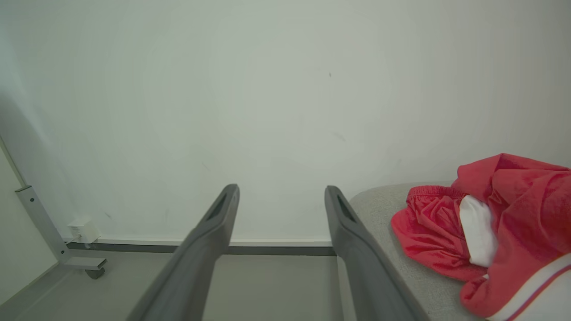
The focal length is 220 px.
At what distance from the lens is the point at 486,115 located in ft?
1.71

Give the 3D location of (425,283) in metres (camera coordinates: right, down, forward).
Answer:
(0.176, 0.130, 0.257)

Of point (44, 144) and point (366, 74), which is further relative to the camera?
point (44, 144)

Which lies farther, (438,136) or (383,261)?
(438,136)

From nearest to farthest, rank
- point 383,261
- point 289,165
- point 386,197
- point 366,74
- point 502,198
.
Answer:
point 383,261
point 502,198
point 386,197
point 366,74
point 289,165

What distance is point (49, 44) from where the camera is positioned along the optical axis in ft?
2.02

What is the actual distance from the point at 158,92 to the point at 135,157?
0.25 meters

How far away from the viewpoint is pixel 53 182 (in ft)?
2.75

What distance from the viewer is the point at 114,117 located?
2.236 ft

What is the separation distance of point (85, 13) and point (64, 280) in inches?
37.05

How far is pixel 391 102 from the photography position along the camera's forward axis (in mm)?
550

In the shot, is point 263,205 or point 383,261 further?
point 263,205

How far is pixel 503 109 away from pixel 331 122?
16.88 inches

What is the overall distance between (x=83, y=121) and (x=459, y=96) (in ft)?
3.69

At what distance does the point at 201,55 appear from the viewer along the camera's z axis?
0.57 m

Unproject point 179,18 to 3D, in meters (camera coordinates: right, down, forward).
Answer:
(-0.266, -0.411, 0.543)

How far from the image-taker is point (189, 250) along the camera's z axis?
70 mm

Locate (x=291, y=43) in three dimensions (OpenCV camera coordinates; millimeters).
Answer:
(23, -333, 531)

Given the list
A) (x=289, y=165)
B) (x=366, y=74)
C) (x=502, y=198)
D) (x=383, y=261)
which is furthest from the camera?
(x=289, y=165)

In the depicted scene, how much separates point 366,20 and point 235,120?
410 millimetres

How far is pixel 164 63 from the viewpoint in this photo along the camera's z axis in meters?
0.59

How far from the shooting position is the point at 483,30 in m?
0.45

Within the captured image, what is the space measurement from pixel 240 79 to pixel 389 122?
41.4 cm
